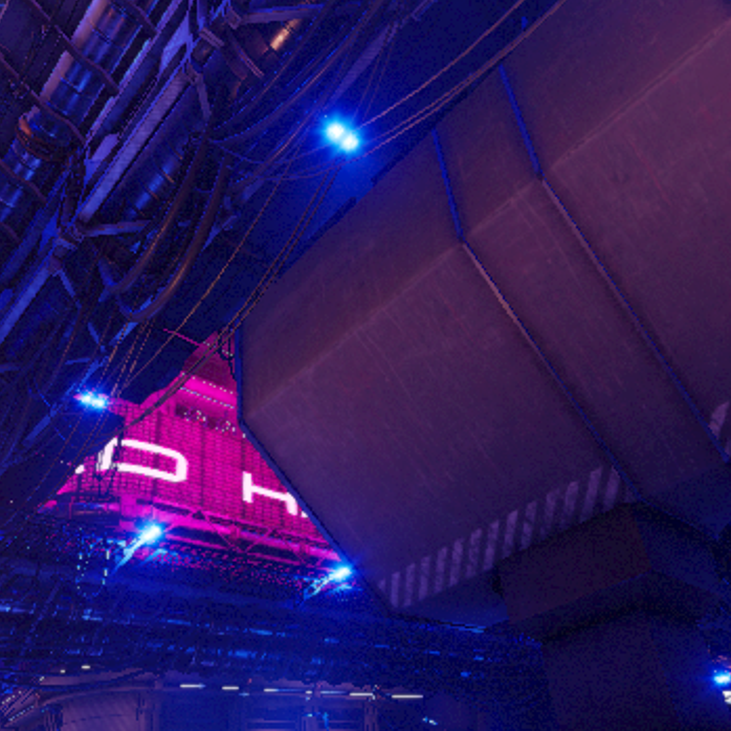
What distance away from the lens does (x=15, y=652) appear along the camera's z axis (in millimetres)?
21188

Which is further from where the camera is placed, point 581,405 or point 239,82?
point 239,82

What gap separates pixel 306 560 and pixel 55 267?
30795 millimetres

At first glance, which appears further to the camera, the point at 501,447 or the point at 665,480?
the point at 501,447

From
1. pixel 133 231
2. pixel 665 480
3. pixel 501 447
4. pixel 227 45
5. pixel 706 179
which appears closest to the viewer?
pixel 706 179

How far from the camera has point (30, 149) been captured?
16.2 meters

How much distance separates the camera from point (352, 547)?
42.6 ft

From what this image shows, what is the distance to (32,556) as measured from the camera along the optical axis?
67.5 feet

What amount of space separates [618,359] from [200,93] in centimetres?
767

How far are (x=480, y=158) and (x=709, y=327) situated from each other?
168 inches

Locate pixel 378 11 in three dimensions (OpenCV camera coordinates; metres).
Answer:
(0.22, -4.24, 8.90)

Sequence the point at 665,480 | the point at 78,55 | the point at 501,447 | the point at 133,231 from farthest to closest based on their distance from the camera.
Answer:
the point at 78,55, the point at 133,231, the point at 501,447, the point at 665,480

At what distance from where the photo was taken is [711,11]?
8.27 m

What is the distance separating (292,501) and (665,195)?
38551 mm

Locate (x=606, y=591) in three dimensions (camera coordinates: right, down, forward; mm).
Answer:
(3796, 3560, 9829)

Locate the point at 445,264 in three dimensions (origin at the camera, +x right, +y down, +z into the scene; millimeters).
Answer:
(1262, -1468, 10445)

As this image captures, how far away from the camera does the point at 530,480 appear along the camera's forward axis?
10793mm

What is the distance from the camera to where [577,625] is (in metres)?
10.3

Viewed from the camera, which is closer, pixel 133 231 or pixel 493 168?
pixel 493 168

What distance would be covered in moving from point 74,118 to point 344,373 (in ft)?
28.9

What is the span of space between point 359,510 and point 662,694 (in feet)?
20.2

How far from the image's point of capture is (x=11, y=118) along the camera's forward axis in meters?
16.8

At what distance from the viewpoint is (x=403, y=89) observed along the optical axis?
56.9 ft
